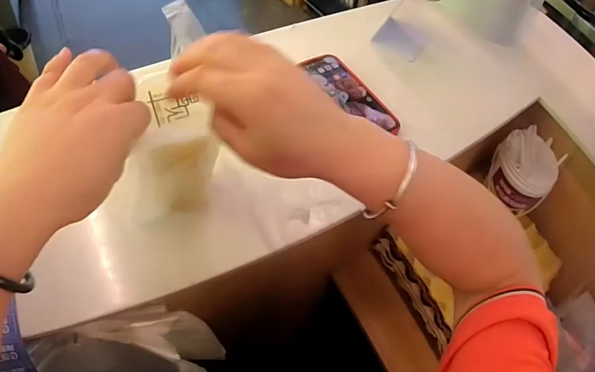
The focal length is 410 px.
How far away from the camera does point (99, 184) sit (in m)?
0.21

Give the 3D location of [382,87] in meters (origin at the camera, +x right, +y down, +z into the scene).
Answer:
(0.125, -0.132, 0.565)

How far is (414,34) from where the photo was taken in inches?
25.80

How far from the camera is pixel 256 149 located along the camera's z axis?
25.6cm

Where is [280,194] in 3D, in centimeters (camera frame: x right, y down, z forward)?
(-1.8, 0.9, 43.7)

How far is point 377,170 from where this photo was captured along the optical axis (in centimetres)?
26.6

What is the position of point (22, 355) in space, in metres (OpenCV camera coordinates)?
(-0.247, 0.180, 0.310)

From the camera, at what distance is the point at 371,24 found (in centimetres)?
66.7

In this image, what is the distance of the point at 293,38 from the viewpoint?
609mm

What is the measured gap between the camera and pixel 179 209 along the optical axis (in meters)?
0.39

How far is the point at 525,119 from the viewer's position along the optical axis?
68.3 cm

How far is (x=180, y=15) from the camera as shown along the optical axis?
29.7cm
